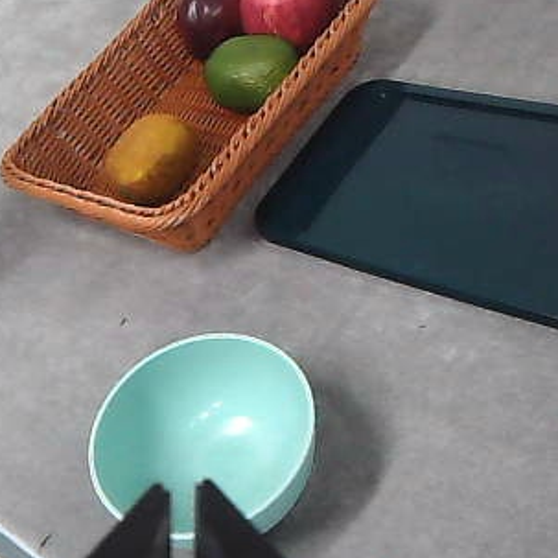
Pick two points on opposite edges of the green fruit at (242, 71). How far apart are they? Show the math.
True size ~ 6.3 cm
Opposite edges: (215, 102), (275, 36)
Size in pixels = sqrt((275 - 215)**2 + (102 - 36)**2) = 89 px
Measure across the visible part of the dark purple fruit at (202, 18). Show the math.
True size ~ 5.3 cm
Opposite edges: (177, 18), (240, 18)
Size in pixels = 240 - 177 = 63 px
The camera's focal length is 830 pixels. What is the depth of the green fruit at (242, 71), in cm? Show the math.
Depth = focal length * true size / size in pixels = 830 * 6.3 / 89 = 58.8 cm
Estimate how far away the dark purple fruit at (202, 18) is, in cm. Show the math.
Depth = focal length * true size / size in pixels = 830 * 5.3 / 63 = 69.8 cm
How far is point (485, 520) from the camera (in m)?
0.398
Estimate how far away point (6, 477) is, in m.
0.513
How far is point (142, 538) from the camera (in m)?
0.102
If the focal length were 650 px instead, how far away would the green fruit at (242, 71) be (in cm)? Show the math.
Depth = focal length * true size / size in pixels = 650 * 6.3 / 89 = 46.0 cm
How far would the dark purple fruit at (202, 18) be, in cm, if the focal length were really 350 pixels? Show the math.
Depth = focal length * true size / size in pixels = 350 * 5.3 / 63 = 29.4 cm
